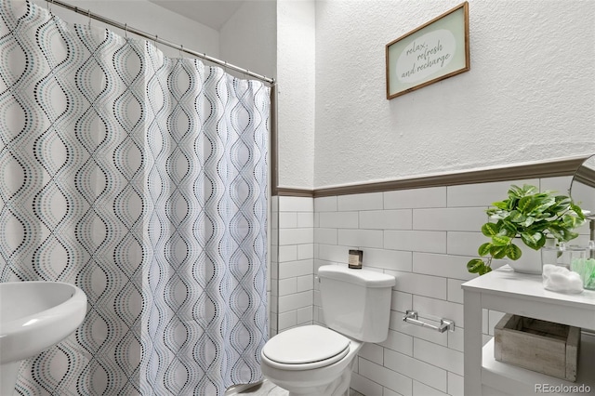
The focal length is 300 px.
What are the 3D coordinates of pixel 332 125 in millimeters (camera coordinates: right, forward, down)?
(222, 1892, -458)

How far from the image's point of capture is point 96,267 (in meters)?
1.23

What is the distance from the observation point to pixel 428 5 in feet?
4.74

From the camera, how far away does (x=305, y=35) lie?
200cm

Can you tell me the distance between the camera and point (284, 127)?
191cm

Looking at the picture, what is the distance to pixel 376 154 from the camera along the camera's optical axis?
5.38 ft

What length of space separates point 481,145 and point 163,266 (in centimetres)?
150

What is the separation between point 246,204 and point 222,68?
2.69 feet

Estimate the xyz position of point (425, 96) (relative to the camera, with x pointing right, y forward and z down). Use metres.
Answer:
(0.62, 1.44, -0.49)

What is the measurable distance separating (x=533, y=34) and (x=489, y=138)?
1.32ft

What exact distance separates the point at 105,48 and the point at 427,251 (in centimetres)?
166

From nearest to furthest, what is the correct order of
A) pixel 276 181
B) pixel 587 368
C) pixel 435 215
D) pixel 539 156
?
pixel 587 368, pixel 539 156, pixel 435 215, pixel 276 181

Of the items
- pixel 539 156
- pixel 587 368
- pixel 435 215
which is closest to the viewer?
pixel 587 368

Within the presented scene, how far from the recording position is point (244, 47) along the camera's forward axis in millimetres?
2160

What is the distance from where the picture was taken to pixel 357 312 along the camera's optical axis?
147cm

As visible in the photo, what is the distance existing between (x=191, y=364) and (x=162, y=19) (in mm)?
2290

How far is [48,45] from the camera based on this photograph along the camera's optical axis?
1.13 m

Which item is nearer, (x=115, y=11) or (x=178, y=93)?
(x=178, y=93)

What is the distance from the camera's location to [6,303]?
913mm

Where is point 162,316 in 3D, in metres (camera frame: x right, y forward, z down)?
(-0.63, 1.38, 0.55)

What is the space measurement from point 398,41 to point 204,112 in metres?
1.07

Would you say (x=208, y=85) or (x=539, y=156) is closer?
(x=539, y=156)

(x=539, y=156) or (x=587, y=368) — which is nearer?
(x=587, y=368)
